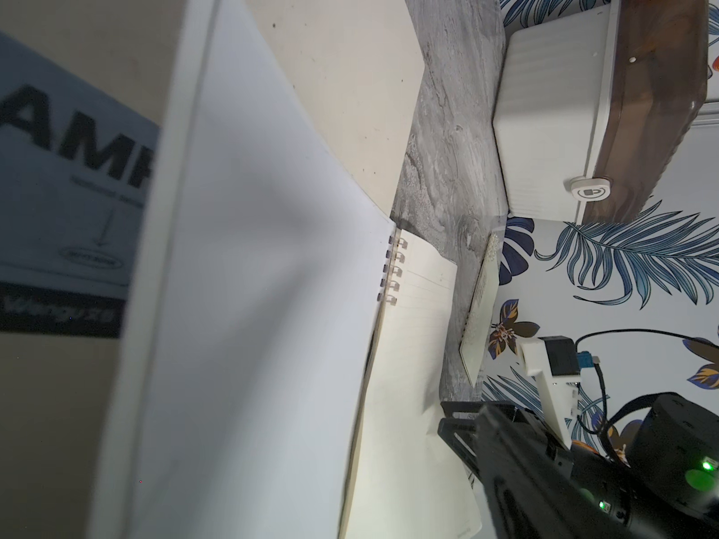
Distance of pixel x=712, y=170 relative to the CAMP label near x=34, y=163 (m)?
0.893 meters
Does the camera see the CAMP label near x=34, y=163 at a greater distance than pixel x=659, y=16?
no
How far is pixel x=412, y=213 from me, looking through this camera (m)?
0.247 meters
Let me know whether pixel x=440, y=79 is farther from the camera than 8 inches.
yes
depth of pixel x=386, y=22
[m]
0.170 meters
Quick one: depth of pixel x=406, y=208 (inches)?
9.3 inches
